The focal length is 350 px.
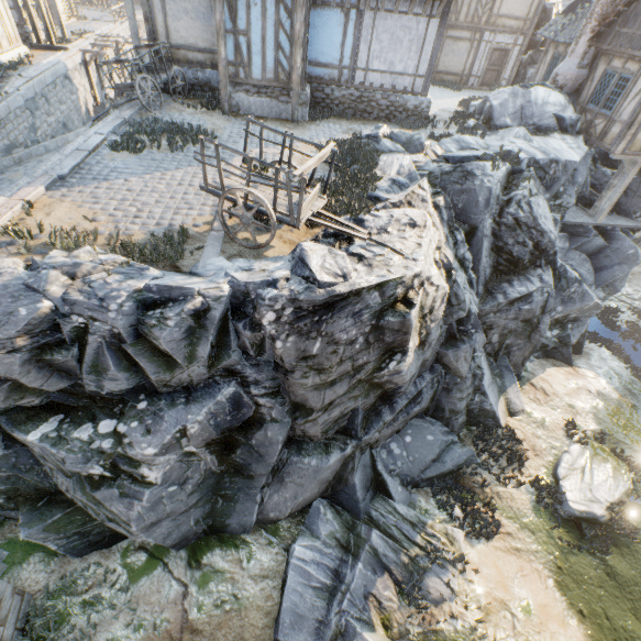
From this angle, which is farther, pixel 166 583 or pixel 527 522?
pixel 527 522

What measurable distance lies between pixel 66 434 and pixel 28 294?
9.58ft

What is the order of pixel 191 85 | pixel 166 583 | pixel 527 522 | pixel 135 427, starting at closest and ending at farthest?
pixel 135 427 → pixel 166 583 → pixel 527 522 → pixel 191 85

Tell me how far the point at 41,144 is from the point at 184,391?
14494mm

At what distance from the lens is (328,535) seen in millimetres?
9344

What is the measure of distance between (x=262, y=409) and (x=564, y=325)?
16.5m

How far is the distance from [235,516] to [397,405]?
4970mm

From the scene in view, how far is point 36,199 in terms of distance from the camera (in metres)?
7.36

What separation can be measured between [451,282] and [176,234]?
6368 mm

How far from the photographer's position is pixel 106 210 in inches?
289

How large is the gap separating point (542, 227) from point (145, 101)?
49.8ft

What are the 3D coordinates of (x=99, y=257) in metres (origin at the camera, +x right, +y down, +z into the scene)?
(-3.66, -1.03, 5.72)

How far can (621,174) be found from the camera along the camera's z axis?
1588cm

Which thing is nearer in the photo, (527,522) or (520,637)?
(520,637)

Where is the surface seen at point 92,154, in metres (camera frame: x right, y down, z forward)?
(-6.18, -4.50, 9.38)

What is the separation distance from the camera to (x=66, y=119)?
1698cm

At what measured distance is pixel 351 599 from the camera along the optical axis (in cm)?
842

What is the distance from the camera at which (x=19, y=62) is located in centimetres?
1579

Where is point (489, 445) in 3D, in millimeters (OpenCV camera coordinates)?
(5810, 4315, 12263)

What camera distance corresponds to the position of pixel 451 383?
11.0 metres

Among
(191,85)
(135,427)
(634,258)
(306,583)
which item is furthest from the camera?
(634,258)

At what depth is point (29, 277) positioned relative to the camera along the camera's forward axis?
524cm

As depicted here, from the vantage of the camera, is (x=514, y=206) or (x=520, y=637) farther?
(x=514, y=206)
